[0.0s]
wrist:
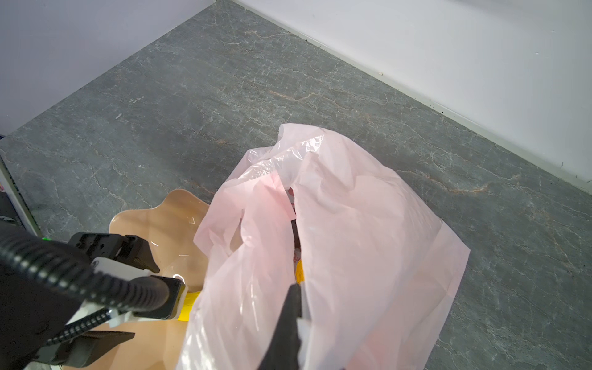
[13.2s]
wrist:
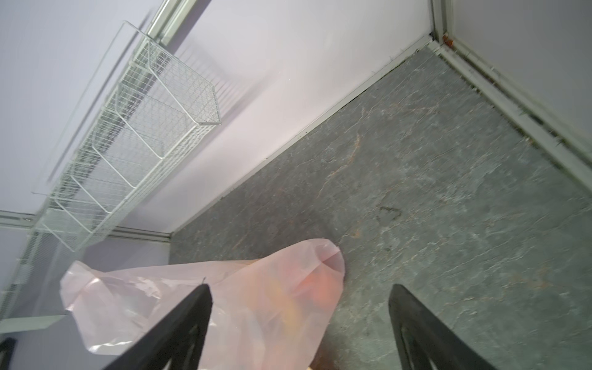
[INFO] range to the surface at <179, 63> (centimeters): 40
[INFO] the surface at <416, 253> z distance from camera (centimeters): 36
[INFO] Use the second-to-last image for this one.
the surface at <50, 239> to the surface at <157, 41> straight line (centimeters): 53
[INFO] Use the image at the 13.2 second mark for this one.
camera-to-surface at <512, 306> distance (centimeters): 28
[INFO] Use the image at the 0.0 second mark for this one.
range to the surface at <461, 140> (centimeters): 43
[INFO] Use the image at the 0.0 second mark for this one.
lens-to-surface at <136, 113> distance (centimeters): 50
